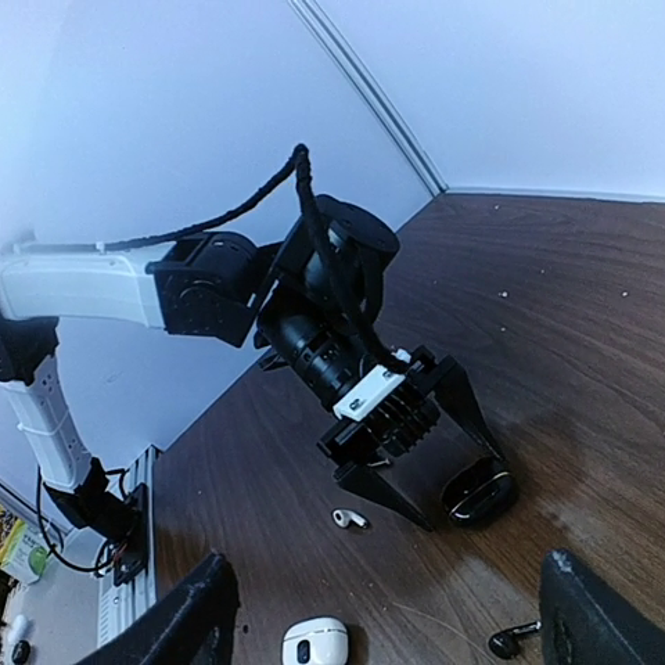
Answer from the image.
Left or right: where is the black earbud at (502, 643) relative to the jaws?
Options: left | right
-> right
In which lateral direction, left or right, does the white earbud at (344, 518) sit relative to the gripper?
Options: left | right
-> left
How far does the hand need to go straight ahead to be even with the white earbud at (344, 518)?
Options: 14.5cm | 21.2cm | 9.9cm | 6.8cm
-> 21.2cm
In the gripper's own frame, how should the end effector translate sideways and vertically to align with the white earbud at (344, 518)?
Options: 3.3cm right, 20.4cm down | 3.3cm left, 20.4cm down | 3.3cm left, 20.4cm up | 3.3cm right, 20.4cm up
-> 3.3cm left, 20.4cm down
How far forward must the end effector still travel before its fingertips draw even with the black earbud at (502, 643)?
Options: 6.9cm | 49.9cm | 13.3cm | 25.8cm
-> 6.9cm
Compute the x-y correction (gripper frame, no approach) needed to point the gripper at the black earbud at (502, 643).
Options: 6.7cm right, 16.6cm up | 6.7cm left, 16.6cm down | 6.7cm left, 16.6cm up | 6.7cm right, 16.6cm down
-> 6.7cm right, 16.6cm down
